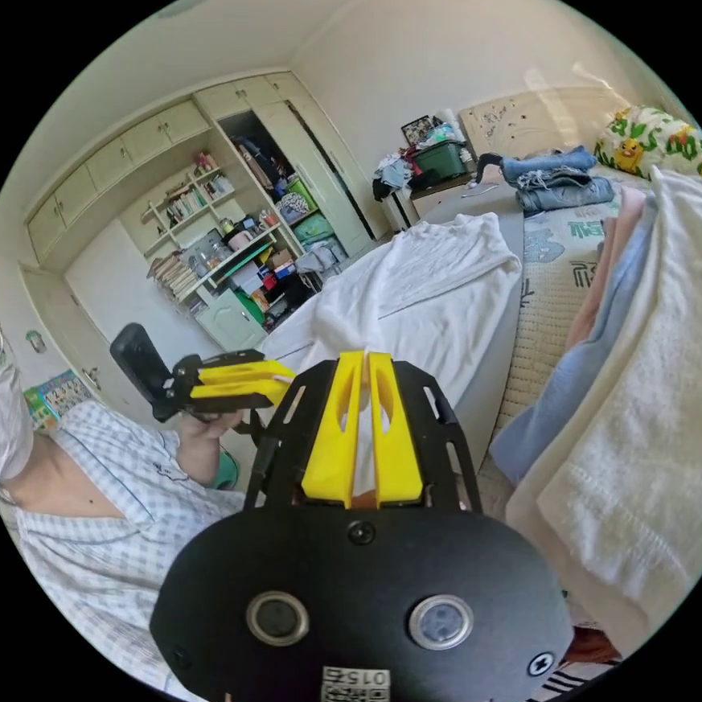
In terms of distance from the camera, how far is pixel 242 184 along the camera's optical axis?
2.209 metres

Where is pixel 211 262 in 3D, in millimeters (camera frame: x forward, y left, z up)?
(2114, 1539, 972)

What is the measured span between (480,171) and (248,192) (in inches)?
100.57

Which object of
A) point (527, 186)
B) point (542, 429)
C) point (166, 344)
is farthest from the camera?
point (166, 344)

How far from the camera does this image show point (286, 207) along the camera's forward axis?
240.8 cm

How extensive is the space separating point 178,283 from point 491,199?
8.866 ft

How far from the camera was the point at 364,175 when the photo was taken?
2.714m

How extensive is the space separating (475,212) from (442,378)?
33.50 inches

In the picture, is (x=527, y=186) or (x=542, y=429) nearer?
(x=542, y=429)

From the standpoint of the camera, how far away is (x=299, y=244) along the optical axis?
8.425 ft

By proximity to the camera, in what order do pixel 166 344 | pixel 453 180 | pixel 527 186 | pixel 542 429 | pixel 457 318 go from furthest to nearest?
pixel 166 344
pixel 453 180
pixel 527 186
pixel 457 318
pixel 542 429

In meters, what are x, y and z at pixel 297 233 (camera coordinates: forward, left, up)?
(2.633, 0.684, 1.494)

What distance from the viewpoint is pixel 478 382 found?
23.6 cm

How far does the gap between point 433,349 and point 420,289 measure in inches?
7.40

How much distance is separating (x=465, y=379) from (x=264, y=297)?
2.937m

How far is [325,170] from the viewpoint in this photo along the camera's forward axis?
2.464 meters

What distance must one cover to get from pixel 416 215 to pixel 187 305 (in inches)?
112.09

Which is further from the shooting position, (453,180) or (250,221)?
(250,221)

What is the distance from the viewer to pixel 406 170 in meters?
1.973

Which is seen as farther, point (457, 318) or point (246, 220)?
point (246, 220)

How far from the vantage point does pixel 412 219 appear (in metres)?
2.289

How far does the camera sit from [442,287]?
0.410 metres

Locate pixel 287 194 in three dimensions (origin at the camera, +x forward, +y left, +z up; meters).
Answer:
(2.383, 0.806, 1.951)
